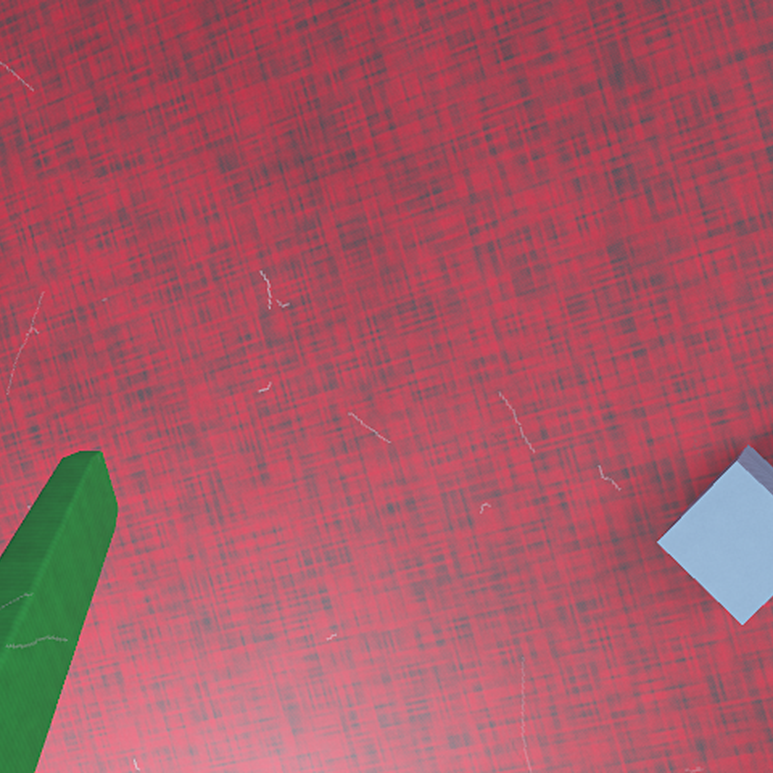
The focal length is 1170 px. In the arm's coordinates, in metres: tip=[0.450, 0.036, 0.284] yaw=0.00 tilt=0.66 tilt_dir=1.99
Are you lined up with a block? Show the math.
Block: at (746, 535)
Where the gripper would land if lowered straight down: (767, 333)
Error right in the picture ≈ -0.001 m
Error up in the picture ≈ -0.051 m
Picture right, in the arm's axes = (cos(yaw), sin(yaw)) = (cos(0.00), sin(0.00)) = (1.000, 0.000)
Picture up, in the arm's axes = (-sin(yaw), cos(yaw)) = (0.000, 1.000)
Move = error right × picture right + error up × picture up = -0.001 × (1.000, 0.000) + (-0.051) × (0.000, 1.000) = (-0.001, -0.051) m
New position = tip + move = (0.450, 0.036) + (-0.001, -0.051) = (0.449, -0.015) m
Distance to move = √((-0.001)² + (-0.051)²) = 0.051 m
Lined up (within 0.02 m)? 0.051 ≥ 0.02, so no
